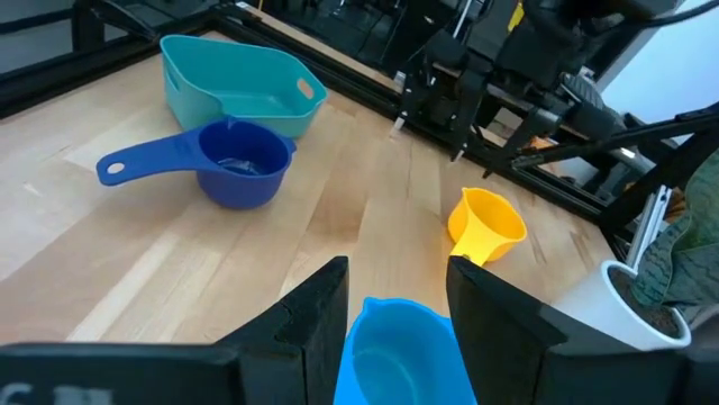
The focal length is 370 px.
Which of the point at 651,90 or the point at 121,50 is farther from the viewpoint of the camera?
the point at 651,90

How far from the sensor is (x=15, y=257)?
0.686 ft

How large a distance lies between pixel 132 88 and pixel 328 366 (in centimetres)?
39.3

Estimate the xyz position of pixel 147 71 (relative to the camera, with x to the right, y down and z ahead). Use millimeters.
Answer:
(-234, -147, 391)

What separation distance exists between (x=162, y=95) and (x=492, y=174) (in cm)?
48.1

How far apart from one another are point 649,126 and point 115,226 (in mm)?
666

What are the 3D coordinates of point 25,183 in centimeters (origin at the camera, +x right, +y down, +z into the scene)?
(-22.8, -1.5, 24.3)

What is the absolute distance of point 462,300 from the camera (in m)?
0.09

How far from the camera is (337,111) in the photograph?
0.52 m

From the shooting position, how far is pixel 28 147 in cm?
26.3

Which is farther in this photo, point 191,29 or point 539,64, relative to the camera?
point 191,29

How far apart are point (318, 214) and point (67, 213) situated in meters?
0.19

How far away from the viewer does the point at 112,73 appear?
364mm

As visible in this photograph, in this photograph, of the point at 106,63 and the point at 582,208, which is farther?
the point at 582,208

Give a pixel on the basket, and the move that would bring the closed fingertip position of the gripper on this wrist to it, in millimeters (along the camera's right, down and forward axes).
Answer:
[192,95], offset (-158, -116, 205)

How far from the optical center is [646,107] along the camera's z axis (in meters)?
2.70

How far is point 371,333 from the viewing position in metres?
0.25

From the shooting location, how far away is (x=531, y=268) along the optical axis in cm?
44.4
